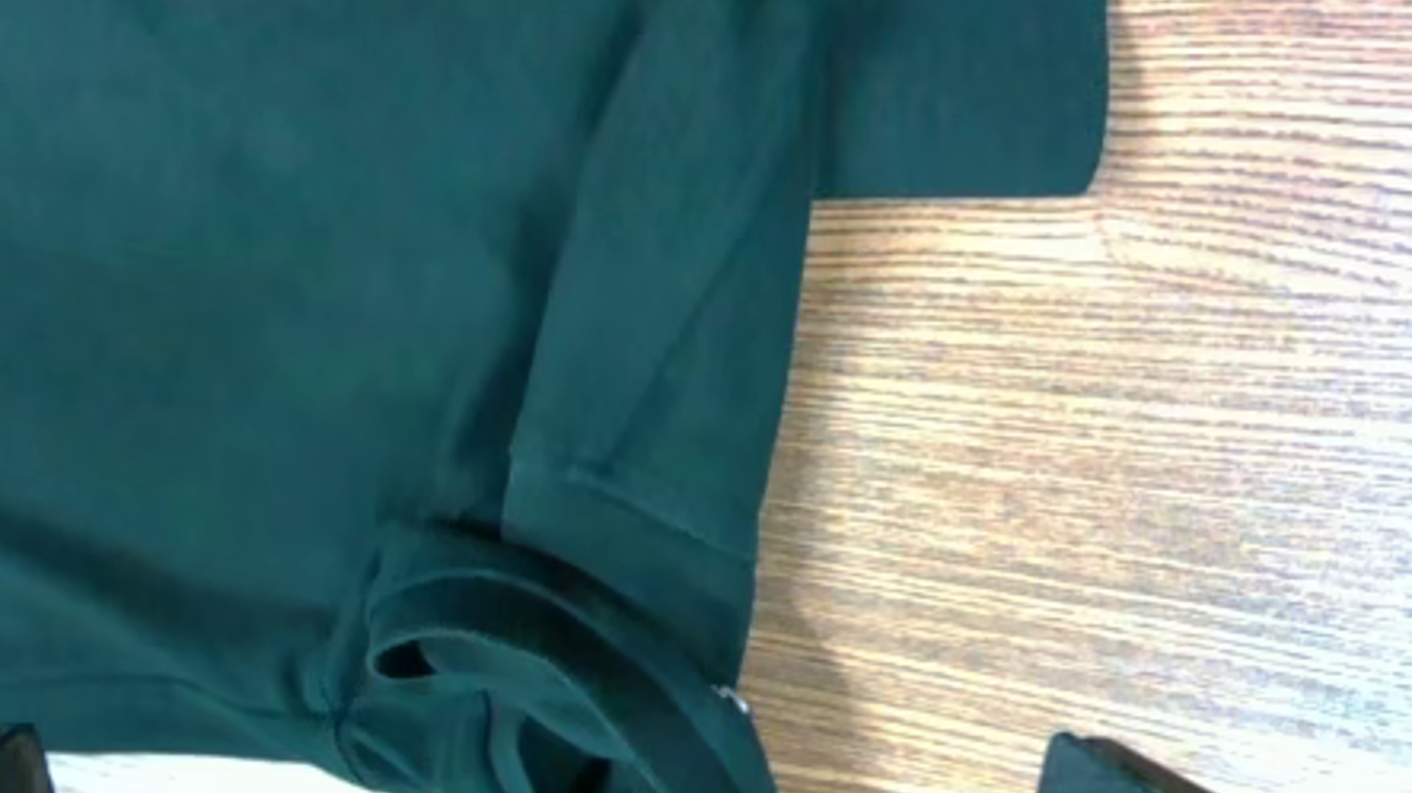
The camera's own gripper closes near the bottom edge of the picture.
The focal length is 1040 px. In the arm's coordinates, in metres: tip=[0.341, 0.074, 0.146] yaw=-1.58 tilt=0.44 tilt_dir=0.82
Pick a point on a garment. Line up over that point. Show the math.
Garment: at (189, 186)
Where the gripper would land: (790, 464)
Offset right in the image ≈ -0.170 m
Offset up in the image ≈ 0.067 m
Image right, in the arm's axes = (cos(yaw), sin(yaw)) = (cos(-1.58), sin(-1.58)) = (-0.009, -1.000)
Image up, in the arm's axes = (-sin(yaw), cos(yaw)) = (1.000, -0.009)
Move = offset right × image right + offset up × image up = -0.170 × (-0.009, -1.000) + 0.067 × (1.000, -0.009) = (0.069, 0.169) m
Target = tip + move = (0.341, 0.074) + (0.069, 0.169) = (0.410, 0.243) m
Length of the move = √(0.069² + 0.169²) = 0.183 m
Lined up to begin with (within 0.02 m)? 0.183 ≥ 0.02, so no
